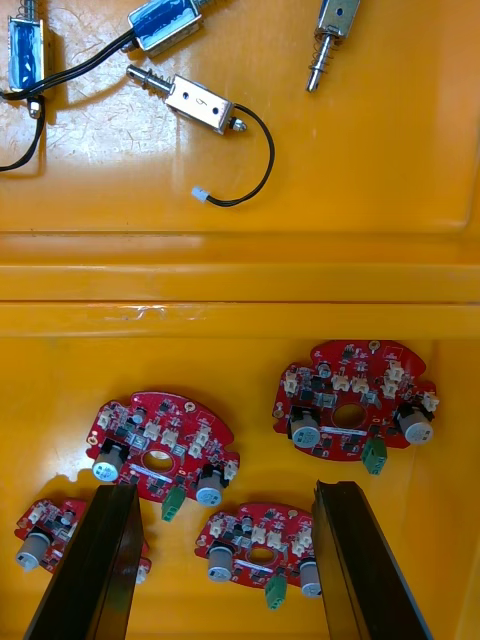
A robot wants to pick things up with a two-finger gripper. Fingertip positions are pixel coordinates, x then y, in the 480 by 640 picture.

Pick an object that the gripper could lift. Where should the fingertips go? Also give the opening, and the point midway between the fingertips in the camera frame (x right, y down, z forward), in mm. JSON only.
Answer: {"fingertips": [[171, 138], [201, 61]], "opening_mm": 37, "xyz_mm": [-21, -101, 187]}

